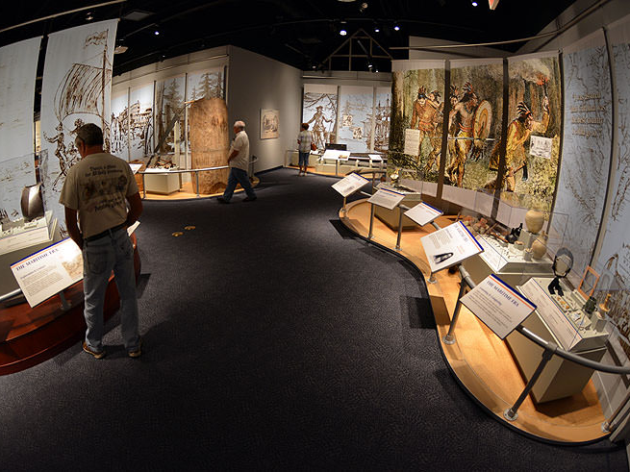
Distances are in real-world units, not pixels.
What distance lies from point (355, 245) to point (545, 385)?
3719 mm

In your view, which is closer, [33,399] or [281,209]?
[33,399]

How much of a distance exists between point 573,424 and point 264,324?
2.68m

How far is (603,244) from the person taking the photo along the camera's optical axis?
141 inches

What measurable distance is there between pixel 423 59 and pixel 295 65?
8.52 metres

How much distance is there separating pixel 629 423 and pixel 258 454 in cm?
242

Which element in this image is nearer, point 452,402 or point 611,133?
point 452,402

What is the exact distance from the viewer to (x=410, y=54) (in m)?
7.46

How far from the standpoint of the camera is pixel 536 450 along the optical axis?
7.84 ft

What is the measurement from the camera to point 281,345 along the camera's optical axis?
3375 mm

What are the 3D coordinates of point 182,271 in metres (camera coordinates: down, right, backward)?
(0.49, -1.83, -4.87)

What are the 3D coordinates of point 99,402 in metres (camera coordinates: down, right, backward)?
(1.25, -1.62, -2.65)

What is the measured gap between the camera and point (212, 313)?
12.7 ft

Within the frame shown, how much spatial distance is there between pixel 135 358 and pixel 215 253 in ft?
8.25

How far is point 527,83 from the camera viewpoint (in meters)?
5.30

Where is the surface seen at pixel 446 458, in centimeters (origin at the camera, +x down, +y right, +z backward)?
(144, 85, -231)

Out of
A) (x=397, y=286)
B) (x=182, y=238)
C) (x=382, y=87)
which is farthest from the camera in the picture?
(x=382, y=87)

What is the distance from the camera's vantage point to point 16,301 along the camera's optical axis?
132 inches

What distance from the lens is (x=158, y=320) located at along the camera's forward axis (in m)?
3.71

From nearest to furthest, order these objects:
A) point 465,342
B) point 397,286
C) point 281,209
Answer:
1. point 465,342
2. point 397,286
3. point 281,209

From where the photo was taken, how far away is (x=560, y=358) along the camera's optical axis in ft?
8.50

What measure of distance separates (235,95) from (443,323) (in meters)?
9.35

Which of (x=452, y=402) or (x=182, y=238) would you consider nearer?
(x=452, y=402)
